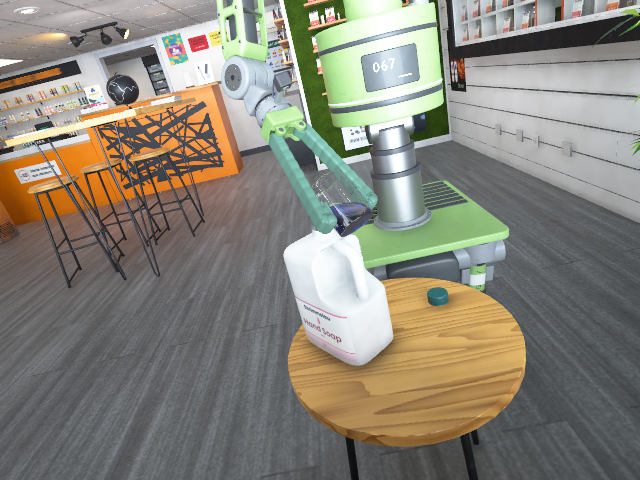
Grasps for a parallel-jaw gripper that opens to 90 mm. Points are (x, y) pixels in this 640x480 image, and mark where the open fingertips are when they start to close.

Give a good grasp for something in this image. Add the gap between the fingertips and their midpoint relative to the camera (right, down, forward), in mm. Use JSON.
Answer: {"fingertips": [[423, 300], [453, 297]], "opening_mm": 67, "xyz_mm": [274, 137, 899]}

